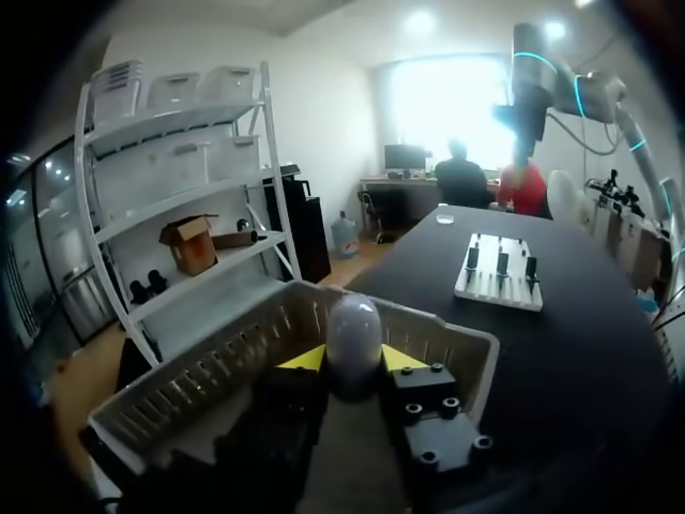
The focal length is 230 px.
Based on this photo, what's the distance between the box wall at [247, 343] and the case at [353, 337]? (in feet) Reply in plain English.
It's about 0.7 feet.
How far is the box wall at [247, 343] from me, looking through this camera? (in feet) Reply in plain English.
Estimated at 0.8 feet.
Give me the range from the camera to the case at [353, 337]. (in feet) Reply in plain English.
Maybe 0.3 feet.
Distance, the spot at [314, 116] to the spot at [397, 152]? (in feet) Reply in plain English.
Somewhere around 3.9 feet.
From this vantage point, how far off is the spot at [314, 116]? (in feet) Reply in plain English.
6.5 feet or so.
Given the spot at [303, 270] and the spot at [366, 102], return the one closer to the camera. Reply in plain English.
the spot at [303, 270]
